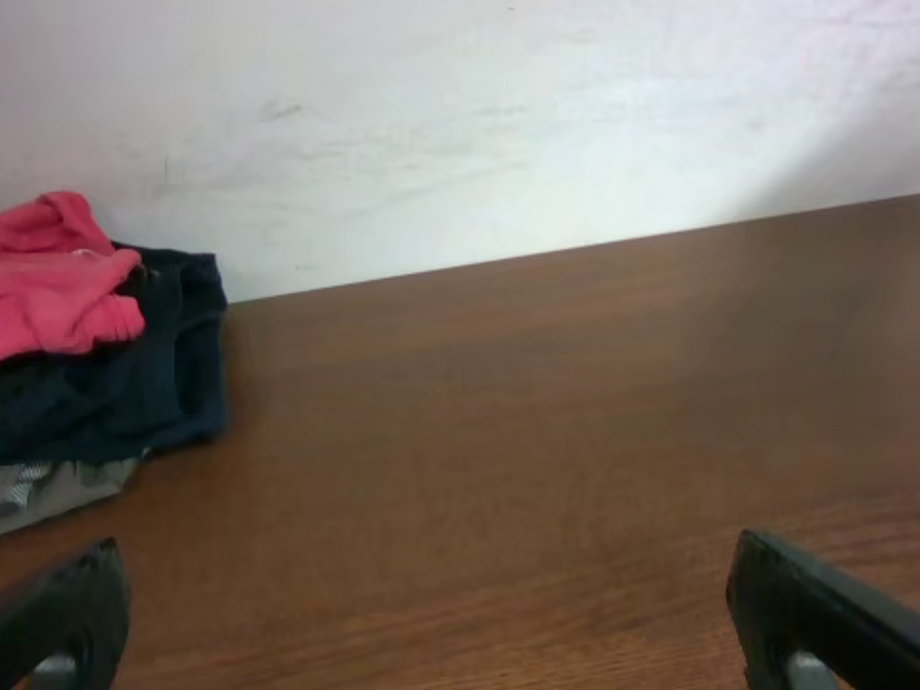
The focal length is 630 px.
Prompt: If I poke the fabric near [127, 399] on its left side, will it slide toward the centre of the photo?
a) yes b) no
Response: a

Prompt: Suppose the fabric near [127, 399] moved straight down the image without any sideways drift. Would it end up in the right half of the frame?
a) no b) yes
Response: a

